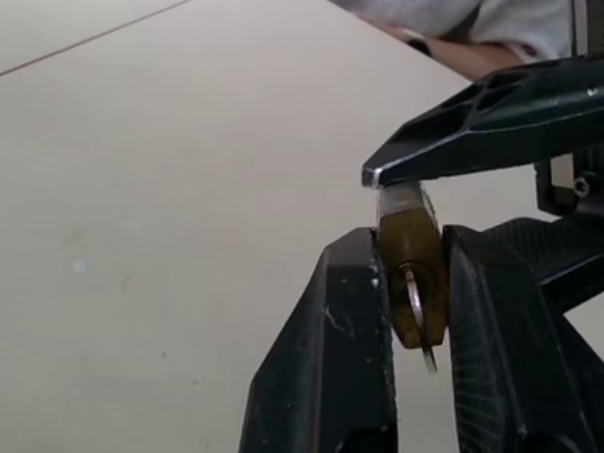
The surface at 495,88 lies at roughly 11.3 cm from the camera.
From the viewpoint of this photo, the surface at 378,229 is 9.7 cm away.
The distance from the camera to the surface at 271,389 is 6.7 cm.
